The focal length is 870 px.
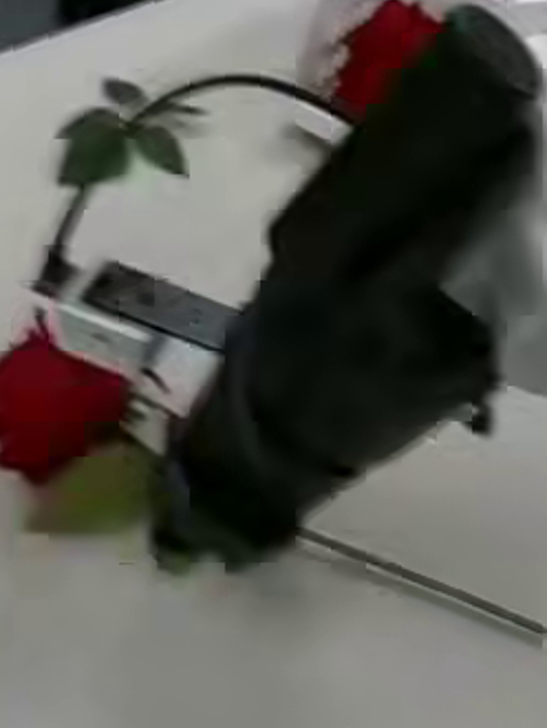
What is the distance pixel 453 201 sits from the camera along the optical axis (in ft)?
0.786

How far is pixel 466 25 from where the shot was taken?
0.227 m

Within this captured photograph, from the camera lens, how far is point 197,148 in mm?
692

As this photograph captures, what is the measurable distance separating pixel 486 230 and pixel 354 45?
0.548 m

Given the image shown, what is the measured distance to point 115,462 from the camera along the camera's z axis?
451mm

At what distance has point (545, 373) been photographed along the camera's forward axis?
243mm

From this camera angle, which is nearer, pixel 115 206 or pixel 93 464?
pixel 93 464

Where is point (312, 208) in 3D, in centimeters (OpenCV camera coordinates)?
(1.3, -4.9, 27.2)

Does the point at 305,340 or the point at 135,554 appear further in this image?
the point at 135,554

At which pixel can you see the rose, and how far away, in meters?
(47,400), 0.406 meters

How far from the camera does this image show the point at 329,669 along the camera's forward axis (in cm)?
40.6

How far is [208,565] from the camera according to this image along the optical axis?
16.86 inches

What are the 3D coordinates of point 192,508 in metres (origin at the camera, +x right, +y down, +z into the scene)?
(-0.031, 0.057, 0.348)

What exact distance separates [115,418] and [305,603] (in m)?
0.131

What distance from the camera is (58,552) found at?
41.2 centimetres

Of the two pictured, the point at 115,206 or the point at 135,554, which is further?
the point at 115,206

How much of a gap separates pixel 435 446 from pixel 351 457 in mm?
222

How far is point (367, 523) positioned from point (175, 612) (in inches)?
4.74
